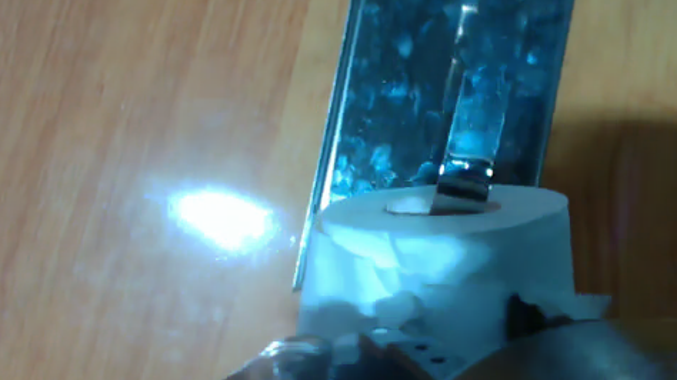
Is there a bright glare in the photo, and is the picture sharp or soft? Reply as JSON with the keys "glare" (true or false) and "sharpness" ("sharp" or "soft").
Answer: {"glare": true, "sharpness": "soft"}
Camera distance of the point at (82,2)? I need it in millimeters. Roughly is fine.
Answer: 300
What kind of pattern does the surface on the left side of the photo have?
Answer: Wood grain
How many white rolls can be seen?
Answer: One
camera to the spot near (413,65) distance pls
I need it in millimeters. Roughly is fine.
Answer: 296
Tell me the distance from the camera to the point at (104,369). I need it in millimeters. Roughly is fine.
Answer: 296
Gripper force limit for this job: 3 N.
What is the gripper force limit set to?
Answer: 3 N
